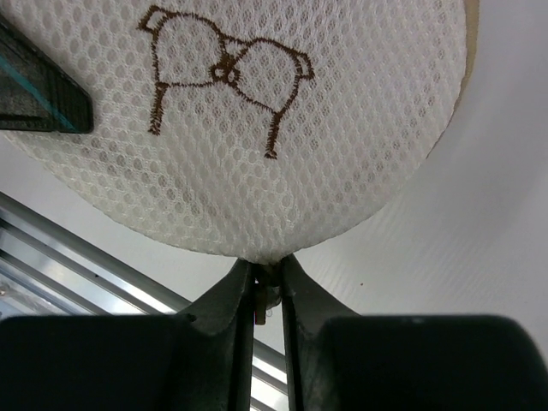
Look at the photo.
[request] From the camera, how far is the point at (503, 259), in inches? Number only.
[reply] 9.5
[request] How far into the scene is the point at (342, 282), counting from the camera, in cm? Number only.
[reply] 26.6
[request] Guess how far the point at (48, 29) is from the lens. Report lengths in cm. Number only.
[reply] 9.4
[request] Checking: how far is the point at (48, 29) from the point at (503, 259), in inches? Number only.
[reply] 11.4
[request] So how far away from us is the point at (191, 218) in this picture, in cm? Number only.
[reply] 11.4
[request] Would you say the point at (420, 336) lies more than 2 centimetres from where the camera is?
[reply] yes
